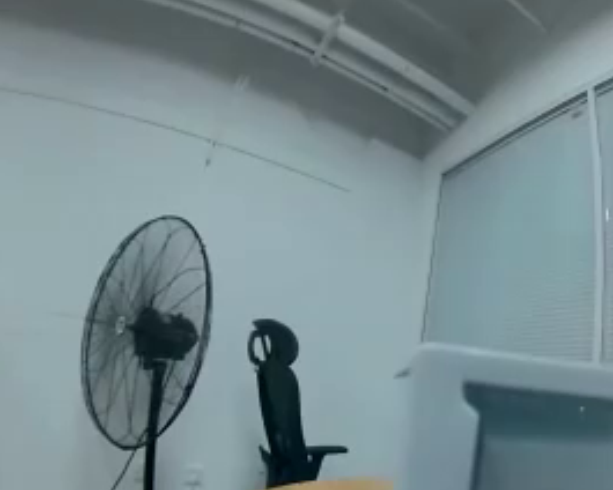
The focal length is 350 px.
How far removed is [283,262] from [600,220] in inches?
61.91

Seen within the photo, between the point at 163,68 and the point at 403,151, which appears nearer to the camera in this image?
the point at 163,68

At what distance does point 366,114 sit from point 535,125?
49.59 inches

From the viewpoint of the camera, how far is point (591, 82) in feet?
4.048

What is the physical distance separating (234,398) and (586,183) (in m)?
1.909

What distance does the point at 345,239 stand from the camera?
216.9 cm

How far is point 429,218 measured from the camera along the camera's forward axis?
2.176 m

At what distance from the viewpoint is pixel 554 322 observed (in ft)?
3.451

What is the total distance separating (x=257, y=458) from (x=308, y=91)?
7.477 feet

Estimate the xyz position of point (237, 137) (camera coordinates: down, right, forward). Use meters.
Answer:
(-0.633, -0.419, 2.210)

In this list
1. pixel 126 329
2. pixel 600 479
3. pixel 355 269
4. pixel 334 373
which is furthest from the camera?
pixel 355 269

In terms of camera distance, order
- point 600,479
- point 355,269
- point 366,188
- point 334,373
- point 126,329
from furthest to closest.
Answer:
point 366,188, point 355,269, point 334,373, point 126,329, point 600,479

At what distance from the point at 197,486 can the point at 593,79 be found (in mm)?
2708

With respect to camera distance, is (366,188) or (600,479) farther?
(366,188)

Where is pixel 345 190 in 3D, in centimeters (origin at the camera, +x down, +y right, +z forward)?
(-34.7, 23.8, 228.6)

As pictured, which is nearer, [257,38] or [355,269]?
[355,269]

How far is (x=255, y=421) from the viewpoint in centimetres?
170.9

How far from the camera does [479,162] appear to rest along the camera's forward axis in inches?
74.36

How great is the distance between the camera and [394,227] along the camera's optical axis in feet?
7.488

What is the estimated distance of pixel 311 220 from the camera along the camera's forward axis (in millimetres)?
2158

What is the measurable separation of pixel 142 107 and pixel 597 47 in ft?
7.843

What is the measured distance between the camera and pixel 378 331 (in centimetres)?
199.8

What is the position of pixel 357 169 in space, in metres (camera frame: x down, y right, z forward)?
(-0.500, 0.317, 2.367)
